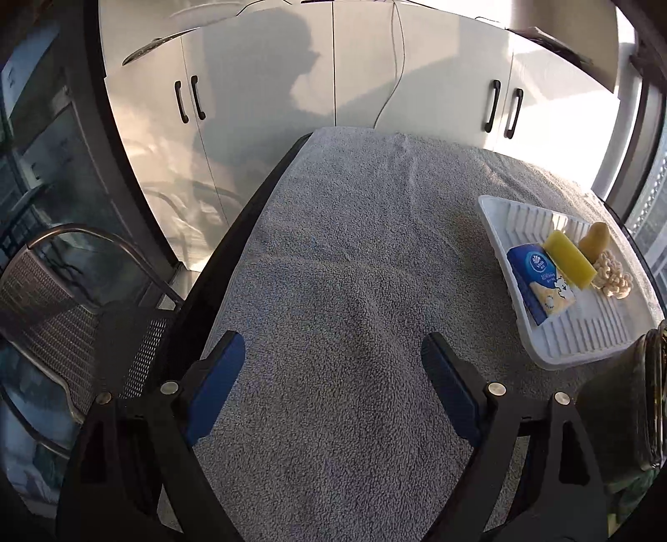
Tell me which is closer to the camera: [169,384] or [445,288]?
[169,384]

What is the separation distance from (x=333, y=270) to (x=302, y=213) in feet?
0.29

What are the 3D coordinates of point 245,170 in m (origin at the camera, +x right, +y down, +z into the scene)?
(-0.242, -0.272, 0.666)

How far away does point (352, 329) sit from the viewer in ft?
0.58

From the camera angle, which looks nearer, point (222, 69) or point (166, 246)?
point (222, 69)

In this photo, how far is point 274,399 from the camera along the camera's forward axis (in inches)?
5.75

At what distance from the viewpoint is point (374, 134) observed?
16.79 inches

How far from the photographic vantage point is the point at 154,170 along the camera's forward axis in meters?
0.70

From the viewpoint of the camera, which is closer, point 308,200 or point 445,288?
point 445,288

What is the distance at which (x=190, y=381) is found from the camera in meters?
0.07

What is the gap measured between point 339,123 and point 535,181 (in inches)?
17.09

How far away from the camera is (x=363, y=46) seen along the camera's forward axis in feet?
1.23

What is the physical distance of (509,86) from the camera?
13.70 inches

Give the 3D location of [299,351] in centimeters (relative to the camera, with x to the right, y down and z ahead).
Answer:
(-2.1, 5.8, 16.8)

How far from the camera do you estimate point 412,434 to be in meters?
0.13

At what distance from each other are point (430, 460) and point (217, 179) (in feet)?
2.66

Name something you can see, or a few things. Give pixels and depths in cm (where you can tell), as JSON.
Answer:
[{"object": "blue tissue pack", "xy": [538, 279], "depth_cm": 16.7}, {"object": "yellow sponge", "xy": [569, 259]}, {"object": "mesh chair", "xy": [63, 300]}, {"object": "grey towel", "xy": [354, 259], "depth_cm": 22.2}, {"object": "white ribbed tray", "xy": [584, 338]}, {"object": "cream knobbly soft toy", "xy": [613, 277]}]

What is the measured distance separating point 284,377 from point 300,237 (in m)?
0.13
